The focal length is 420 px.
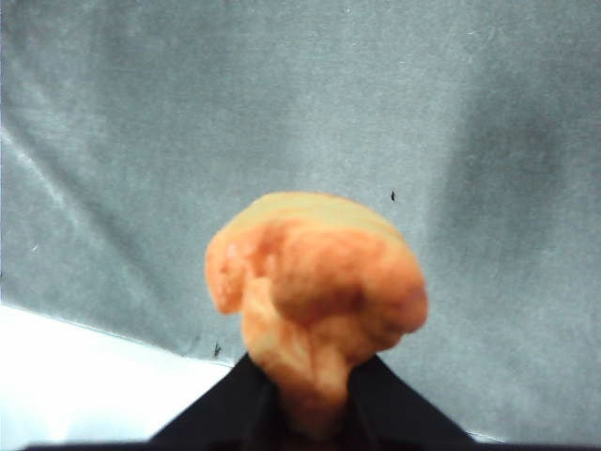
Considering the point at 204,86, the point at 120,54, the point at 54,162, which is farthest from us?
the point at 54,162

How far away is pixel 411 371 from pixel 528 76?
0.18 meters

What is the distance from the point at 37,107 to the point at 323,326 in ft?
1.21

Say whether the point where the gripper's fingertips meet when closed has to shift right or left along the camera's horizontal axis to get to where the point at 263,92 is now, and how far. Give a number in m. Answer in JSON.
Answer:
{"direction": "left", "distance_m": 0.031}

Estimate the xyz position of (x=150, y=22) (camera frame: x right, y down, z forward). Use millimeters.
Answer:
(-115, -148, 312)

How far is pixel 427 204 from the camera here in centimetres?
25.0

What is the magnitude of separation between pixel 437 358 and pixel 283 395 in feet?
0.62

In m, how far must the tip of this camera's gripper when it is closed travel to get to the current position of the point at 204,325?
0.20

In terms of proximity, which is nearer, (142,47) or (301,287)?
(301,287)

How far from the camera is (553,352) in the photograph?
22.9 centimetres

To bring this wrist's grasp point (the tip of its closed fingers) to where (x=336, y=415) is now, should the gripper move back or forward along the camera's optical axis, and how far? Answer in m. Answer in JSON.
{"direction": "back", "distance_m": 0.039}

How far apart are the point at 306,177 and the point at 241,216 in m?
0.18

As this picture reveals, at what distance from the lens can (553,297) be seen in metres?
0.23

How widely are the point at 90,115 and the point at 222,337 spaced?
0.20 metres

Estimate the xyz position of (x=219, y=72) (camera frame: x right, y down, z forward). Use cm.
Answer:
(-6.2, -10.5, 29.5)

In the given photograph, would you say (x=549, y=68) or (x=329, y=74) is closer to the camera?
(x=549, y=68)

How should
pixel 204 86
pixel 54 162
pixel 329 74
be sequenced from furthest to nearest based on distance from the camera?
pixel 54 162, pixel 204 86, pixel 329 74

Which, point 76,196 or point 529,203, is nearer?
point 529,203

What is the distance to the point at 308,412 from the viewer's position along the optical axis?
83 mm

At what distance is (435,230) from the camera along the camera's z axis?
9.80 inches

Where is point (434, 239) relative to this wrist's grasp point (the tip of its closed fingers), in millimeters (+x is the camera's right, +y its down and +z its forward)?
(73, -21, 126)

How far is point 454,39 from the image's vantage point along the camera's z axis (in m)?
0.24

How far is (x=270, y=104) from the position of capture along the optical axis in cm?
28.2

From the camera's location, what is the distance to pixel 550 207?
0.23m

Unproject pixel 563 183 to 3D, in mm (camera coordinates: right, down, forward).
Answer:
(136, -22, 226)

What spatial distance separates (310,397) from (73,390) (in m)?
0.34

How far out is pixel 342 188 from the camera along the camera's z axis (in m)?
0.27
